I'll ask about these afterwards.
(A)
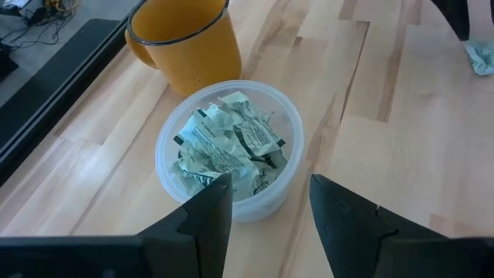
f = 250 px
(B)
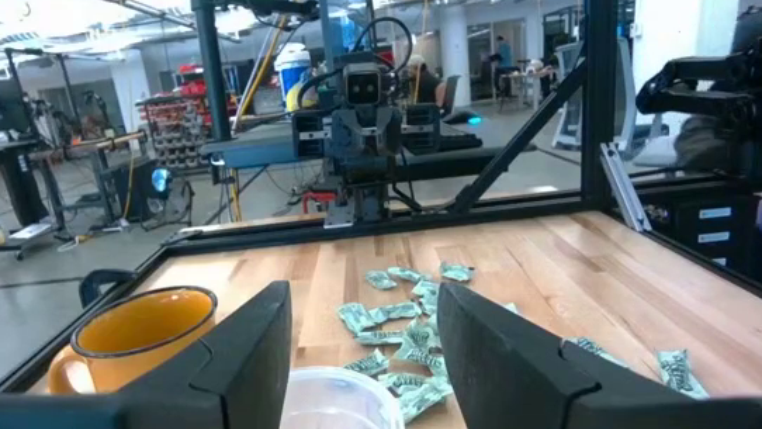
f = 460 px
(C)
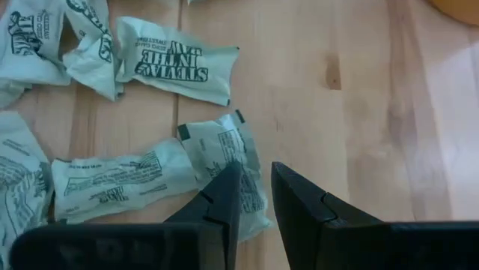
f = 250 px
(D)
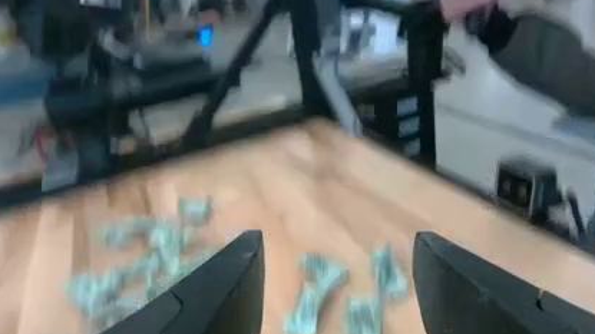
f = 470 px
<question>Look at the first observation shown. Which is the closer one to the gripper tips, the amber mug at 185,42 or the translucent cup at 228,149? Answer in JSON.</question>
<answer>{"result": "translucent cup"}</answer>
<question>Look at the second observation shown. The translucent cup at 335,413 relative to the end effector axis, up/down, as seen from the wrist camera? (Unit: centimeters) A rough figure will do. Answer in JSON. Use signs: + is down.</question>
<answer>{"down_cm": 14}</answer>
